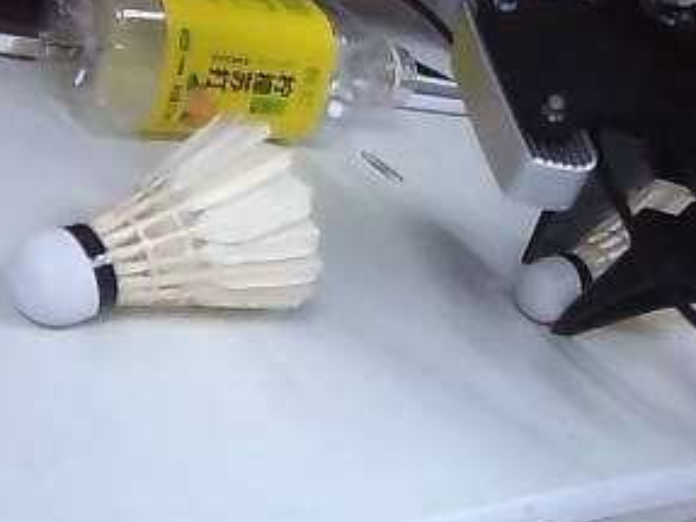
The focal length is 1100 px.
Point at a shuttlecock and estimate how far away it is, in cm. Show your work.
Location: (219, 231)
Opposite edges: (47, 230), (310, 207)
Span in pixels = √((310 - 47)² + (230 - 207)²) = 264 px
Actual span ≈ 7.6 cm
Depth = focal length · actual span / span in pixels = 1100 · 7.6 / 264 = 31.7 cm
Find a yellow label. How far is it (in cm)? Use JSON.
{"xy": [253, 49], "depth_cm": 44.9}
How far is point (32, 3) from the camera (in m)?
0.479
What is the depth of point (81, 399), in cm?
29.8
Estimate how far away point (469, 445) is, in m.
0.351
